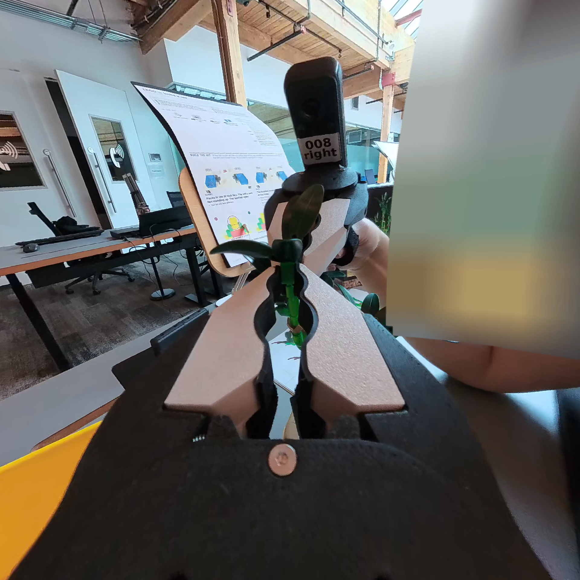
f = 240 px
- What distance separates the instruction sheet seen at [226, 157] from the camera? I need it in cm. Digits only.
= 52.5
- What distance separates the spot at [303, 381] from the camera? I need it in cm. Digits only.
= 7.5
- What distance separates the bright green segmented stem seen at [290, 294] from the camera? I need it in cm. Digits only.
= 14.4
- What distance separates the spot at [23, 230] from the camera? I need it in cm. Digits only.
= 313.4
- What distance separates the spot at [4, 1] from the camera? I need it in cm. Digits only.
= 252.4
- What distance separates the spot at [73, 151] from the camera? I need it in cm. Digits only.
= 333.4
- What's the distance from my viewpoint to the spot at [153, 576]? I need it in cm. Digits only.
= 3.7
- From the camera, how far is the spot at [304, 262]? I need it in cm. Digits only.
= 16.3
